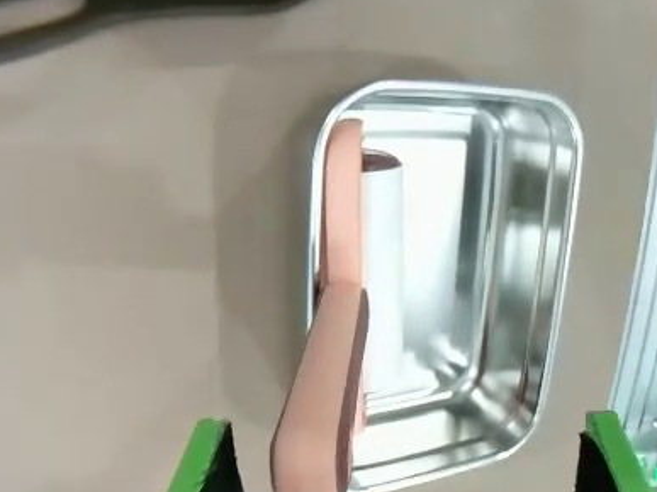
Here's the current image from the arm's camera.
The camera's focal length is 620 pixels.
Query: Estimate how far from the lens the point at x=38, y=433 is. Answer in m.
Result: 0.270 meters
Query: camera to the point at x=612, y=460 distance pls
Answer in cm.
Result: 10.7 centimeters
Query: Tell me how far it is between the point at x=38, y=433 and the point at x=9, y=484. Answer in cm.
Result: 3.7 centimeters
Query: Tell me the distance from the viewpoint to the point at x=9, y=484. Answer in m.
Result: 0.270 meters
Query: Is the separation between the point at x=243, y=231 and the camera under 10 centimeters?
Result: no
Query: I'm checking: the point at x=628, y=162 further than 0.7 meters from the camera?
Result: no
